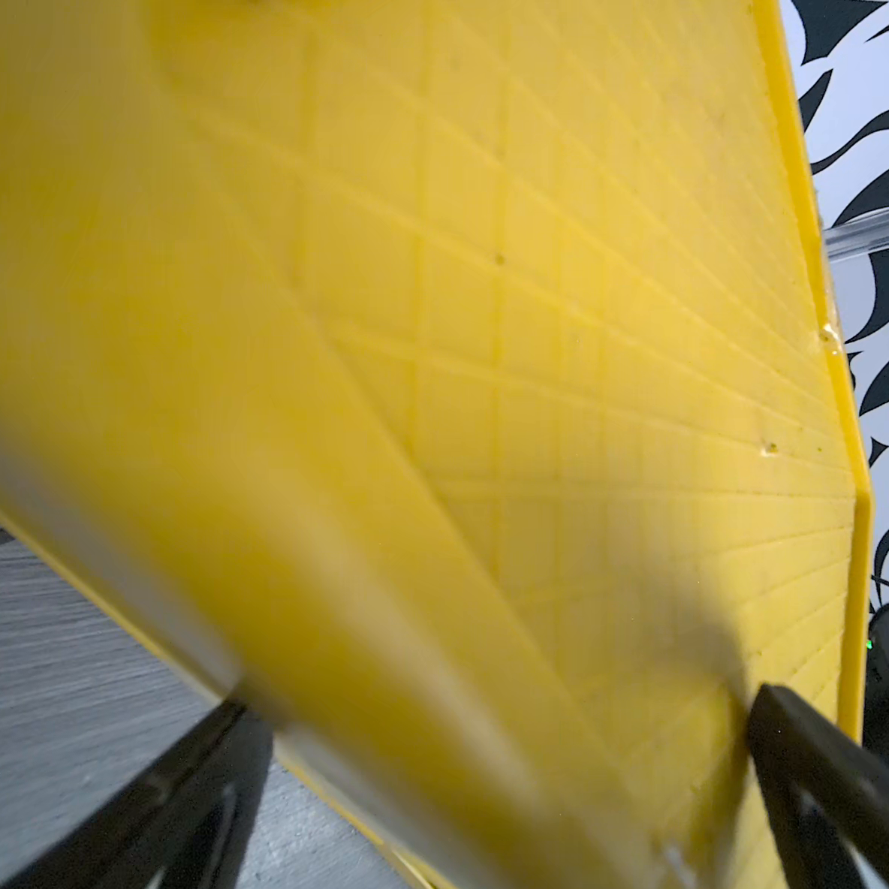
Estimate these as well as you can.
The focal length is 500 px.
Homework: given the wrist camera view, must the robot's hand move up or down to point directly at the yellow box near (x=469, y=351)? Answer in a sentence.
Answer: To face the yellow box near (x=469, y=351) head-on, the arm should shift in its camera frame up.
how far sideways is the yellow box near (x=469, y=351) from the tool tip
Answer in a sentence.
Answer: The arm's lateral step to align the jaws with the yellow box near (x=469, y=351) is 0.003 meters to the left.
